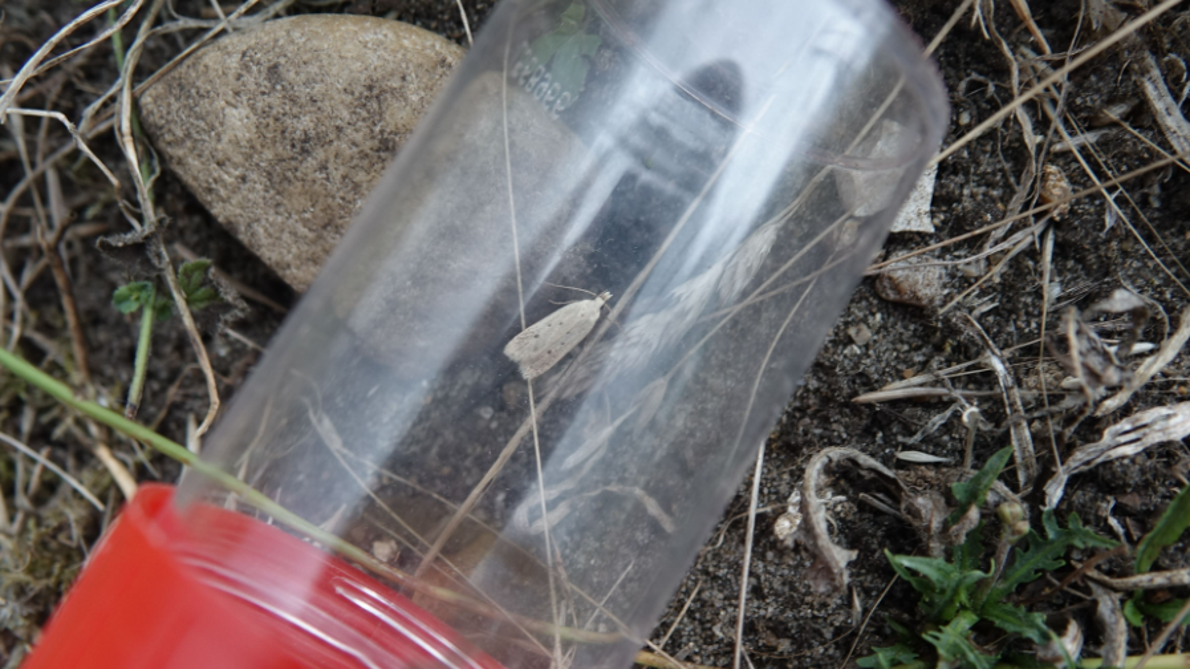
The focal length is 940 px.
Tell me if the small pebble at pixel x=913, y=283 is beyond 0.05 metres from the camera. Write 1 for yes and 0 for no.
1
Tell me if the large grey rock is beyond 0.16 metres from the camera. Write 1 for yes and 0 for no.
0
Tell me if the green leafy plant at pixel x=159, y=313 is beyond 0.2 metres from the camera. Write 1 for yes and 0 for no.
0
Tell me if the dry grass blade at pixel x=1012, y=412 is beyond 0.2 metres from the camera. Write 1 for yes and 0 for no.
0
